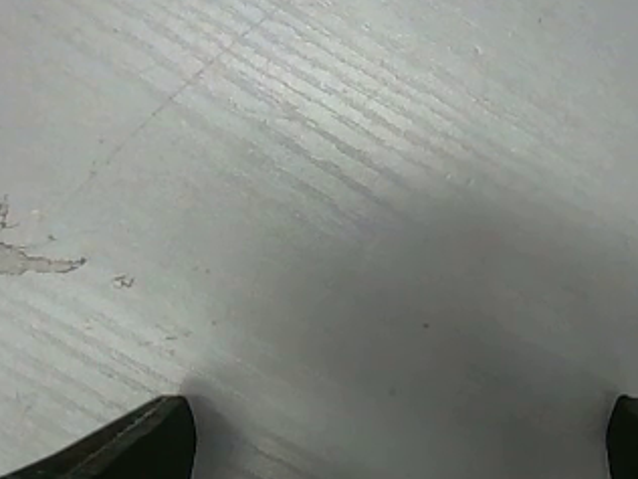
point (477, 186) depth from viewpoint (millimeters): 139
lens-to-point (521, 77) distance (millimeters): 138
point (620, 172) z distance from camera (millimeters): 136
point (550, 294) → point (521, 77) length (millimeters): 38
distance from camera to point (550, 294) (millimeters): 139
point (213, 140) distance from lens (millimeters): 144
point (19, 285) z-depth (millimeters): 149
